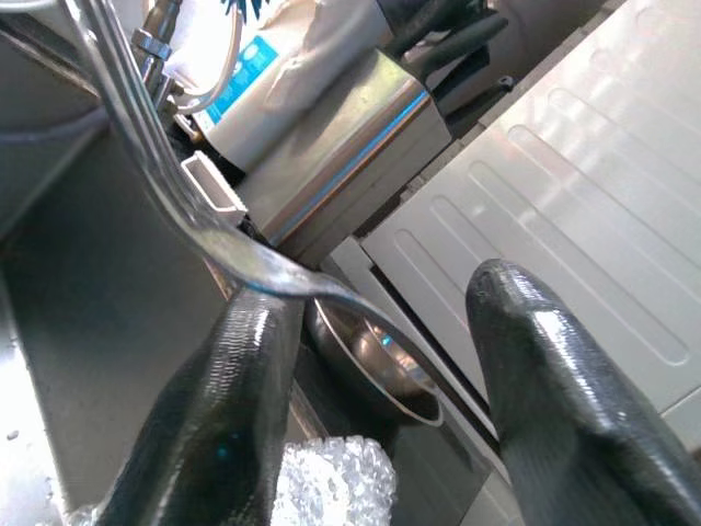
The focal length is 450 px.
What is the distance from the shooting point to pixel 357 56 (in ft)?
1.509

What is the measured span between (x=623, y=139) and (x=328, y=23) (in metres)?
0.449

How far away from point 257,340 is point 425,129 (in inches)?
16.57

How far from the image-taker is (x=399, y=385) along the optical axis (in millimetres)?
425

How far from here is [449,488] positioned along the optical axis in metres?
0.427

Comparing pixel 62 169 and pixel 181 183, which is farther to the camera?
pixel 62 169

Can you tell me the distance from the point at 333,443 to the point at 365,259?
47.7cm

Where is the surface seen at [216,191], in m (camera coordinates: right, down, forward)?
(-0.130, -0.066, 0.411)

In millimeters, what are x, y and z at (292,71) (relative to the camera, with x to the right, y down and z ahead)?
(-60, -189, 434)

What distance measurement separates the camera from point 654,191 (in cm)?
58.1

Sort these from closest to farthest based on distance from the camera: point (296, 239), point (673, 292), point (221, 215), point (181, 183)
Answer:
1. point (181, 183)
2. point (221, 215)
3. point (296, 239)
4. point (673, 292)

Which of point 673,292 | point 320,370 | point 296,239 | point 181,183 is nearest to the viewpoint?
point 181,183

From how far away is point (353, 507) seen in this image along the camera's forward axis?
20.8 centimetres

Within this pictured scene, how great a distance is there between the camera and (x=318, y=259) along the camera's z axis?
49.2 centimetres

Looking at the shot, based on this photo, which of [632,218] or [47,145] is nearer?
[47,145]

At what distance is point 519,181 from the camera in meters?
0.649

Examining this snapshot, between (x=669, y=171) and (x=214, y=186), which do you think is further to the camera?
(x=669, y=171)

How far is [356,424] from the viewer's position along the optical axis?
33.7 centimetres

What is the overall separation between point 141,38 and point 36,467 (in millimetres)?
332

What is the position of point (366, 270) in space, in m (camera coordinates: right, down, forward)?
(0.021, 0.015, 0.696)

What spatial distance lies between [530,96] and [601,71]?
102 mm

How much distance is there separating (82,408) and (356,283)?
418mm

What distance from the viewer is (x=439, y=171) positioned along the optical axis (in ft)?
2.291
